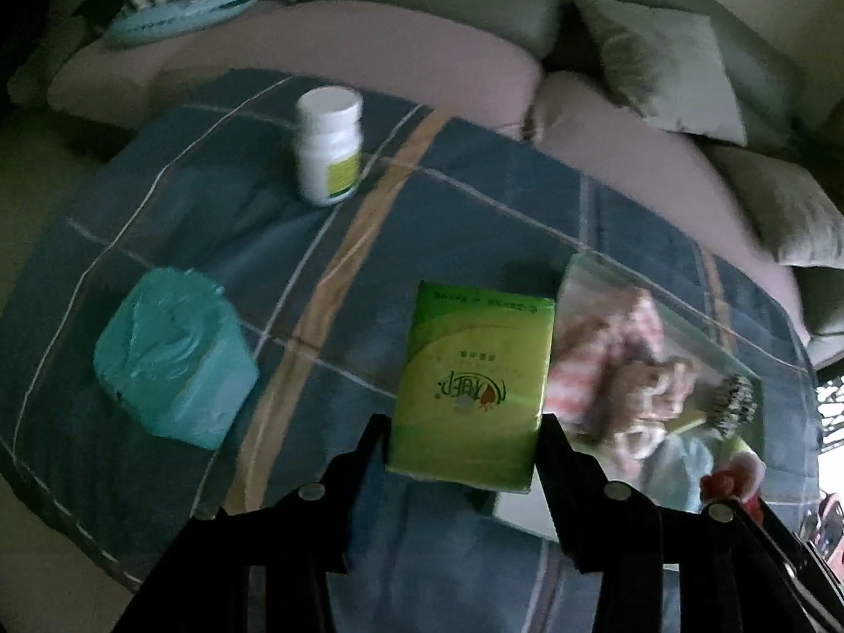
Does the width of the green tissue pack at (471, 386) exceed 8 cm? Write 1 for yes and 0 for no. 0
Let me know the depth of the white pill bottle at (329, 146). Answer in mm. Approx. 246 mm.
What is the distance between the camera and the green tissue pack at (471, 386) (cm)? Approx. 10.8 cm.
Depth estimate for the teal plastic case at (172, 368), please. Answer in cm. Approx. 13.3 cm.
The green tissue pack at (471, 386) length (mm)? Approx. 62 mm.
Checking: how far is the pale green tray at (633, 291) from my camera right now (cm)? Approx. 29.7 cm.
